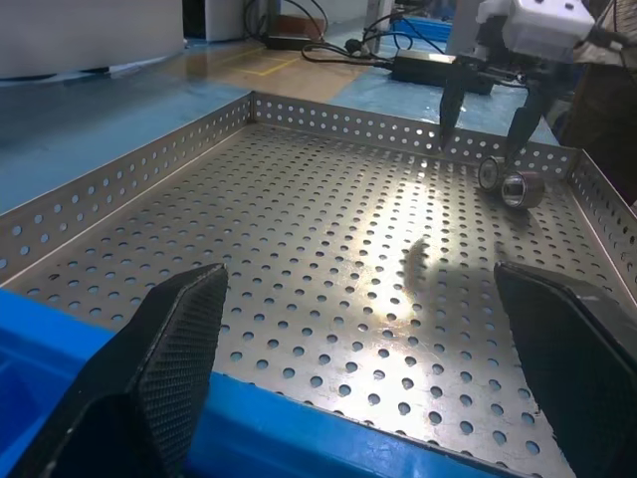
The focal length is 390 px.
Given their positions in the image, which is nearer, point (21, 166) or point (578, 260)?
point (578, 260)

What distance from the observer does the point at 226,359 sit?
0.196 meters

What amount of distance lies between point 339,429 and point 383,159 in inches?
14.16

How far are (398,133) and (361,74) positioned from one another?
15.73 inches

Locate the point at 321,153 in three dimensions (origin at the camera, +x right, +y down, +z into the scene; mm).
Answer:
(6, -95, 439)

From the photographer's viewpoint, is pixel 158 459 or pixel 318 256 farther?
pixel 318 256

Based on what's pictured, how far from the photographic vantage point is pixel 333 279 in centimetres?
25.9

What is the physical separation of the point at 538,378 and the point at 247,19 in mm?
1092

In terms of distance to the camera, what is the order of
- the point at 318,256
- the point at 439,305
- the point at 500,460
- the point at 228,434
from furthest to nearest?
the point at 318,256
the point at 439,305
the point at 500,460
the point at 228,434

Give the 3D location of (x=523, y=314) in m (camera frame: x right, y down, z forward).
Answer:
(0.048, 0.017, 0.089)

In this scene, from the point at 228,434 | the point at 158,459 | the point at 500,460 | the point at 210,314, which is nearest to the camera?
the point at 158,459

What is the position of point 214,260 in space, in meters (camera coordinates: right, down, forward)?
(-0.069, 0.015, 0.263)

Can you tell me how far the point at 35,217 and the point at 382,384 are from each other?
23.2 centimetres

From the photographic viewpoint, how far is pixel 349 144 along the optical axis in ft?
1.539

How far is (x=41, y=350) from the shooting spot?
0.453 feet

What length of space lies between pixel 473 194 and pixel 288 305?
0.794 feet

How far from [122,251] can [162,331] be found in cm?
21.8

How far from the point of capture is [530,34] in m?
0.265

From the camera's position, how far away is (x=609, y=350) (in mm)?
63

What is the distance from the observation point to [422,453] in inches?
4.51

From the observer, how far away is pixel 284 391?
184 mm

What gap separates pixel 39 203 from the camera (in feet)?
0.808

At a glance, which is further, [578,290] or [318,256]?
[318,256]
